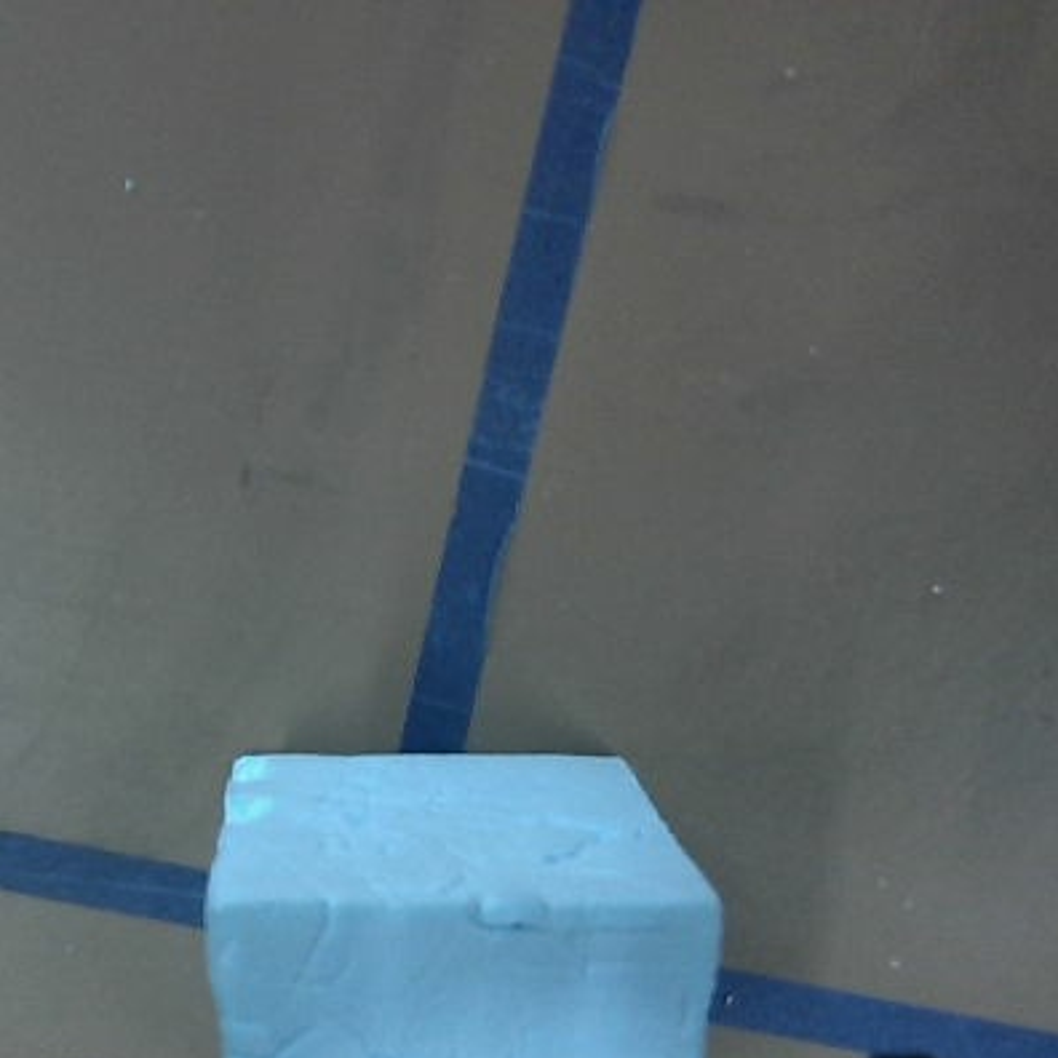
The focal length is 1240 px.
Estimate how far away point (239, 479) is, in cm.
18.5
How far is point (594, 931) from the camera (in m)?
0.14
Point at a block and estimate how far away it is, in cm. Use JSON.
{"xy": [468, 947], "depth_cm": 14.0}
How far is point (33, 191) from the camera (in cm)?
17.6
